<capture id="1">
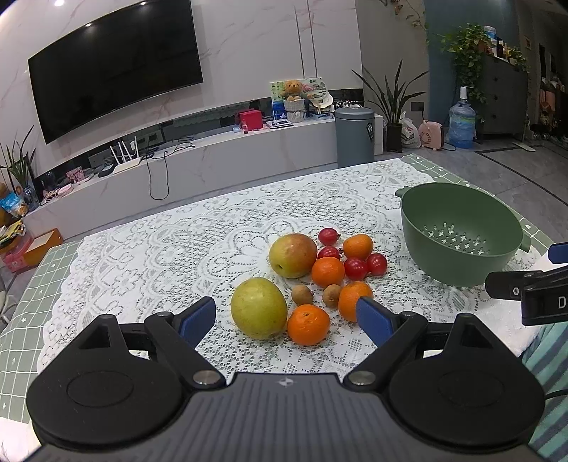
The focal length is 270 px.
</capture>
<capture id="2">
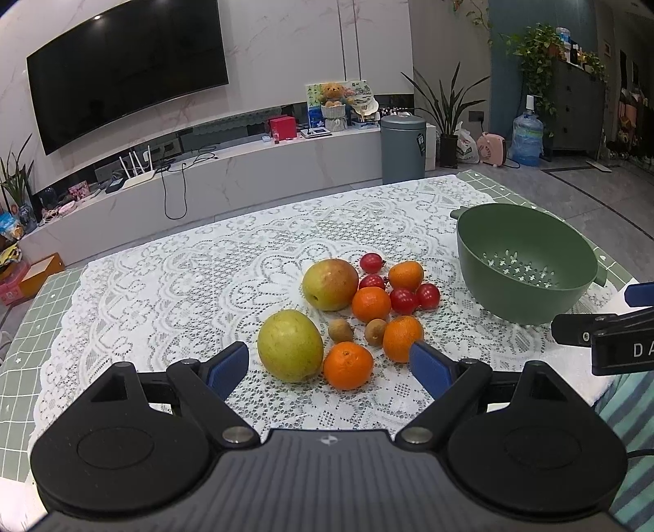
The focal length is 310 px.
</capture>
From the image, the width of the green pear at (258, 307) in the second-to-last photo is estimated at six centimetres.
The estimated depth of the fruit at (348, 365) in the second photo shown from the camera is twenty-seven centimetres.
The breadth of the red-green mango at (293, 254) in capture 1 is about seven centimetres.
